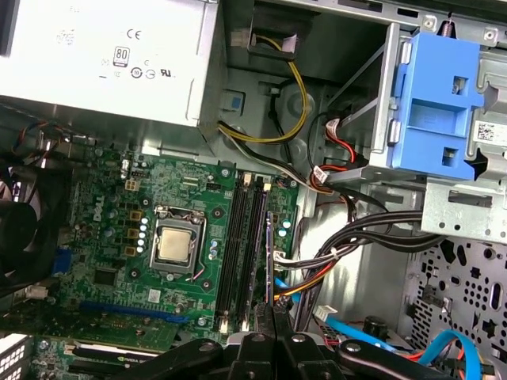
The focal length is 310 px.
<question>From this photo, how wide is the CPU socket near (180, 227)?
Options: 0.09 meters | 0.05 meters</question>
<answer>0.05 meters</answer>
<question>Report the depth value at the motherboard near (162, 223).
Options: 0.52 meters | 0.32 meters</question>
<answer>0.32 meters</answer>
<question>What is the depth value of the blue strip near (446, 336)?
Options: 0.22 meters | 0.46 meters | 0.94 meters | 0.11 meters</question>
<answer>0.22 meters</answer>
